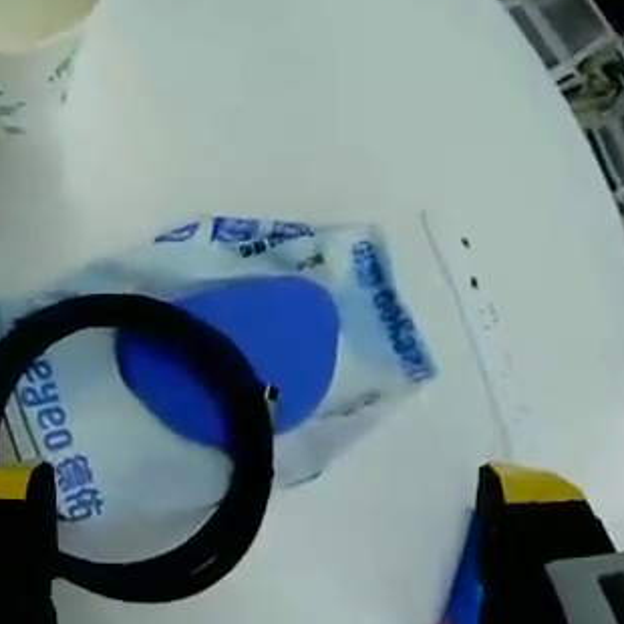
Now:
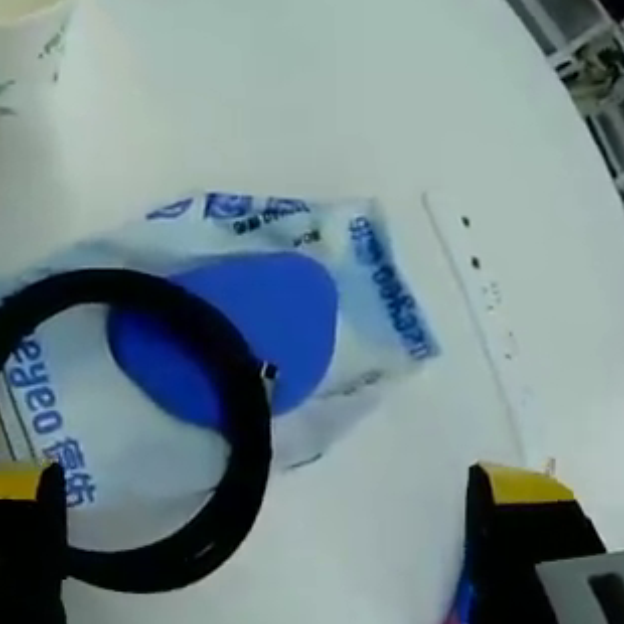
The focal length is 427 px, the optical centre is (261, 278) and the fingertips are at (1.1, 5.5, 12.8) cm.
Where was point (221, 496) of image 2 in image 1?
[223, 512]
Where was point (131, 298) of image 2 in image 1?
[139, 322]
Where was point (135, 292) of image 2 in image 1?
[143, 317]
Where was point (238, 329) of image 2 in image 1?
[243, 352]
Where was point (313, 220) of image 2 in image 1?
[316, 244]
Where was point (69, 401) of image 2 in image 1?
[79, 420]
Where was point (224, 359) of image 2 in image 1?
[229, 382]
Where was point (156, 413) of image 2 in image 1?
[162, 432]
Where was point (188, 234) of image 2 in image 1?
[194, 258]
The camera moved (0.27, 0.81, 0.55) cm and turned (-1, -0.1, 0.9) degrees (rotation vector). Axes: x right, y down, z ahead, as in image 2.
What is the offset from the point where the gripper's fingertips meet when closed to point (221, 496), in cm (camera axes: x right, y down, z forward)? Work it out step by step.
Same point in image 1: (223, 512)
Lens distortion: too large to triangulate
Estimated depth ≈ 16.4 cm
Right of the camera ≈ -1.7 cm
Down from the camera ≈ 9.3 cm
Offset = (right, down, depth) − fingertips = (-1.7, 9.3, 16.4) − (1.1, 5.5, 12.8) = (-2.8, 3.8, 3.6) cm
Between the fingers? no
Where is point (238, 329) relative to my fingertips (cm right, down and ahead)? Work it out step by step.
Same point in image 1: (243, 352)
Lens distortion: too large to triangulate
Estimated depth ≈ 19.1 cm
Right of the camera = (x − centre x) × depth / focal length = (238 − 261) × 19.1 / 427 = -1.0 cm
Down from the camera = (y − centre y) × depth / focal length = (329 − 278) × 19.1 / 427 = 2.3 cm
Offset = (right, down, depth) − fingertips = (-1.0, 2.3, 19.1) − (1.1, 5.5, 12.8) = (-2.1, -3.2, 6.3) cm
Between the fingers? no
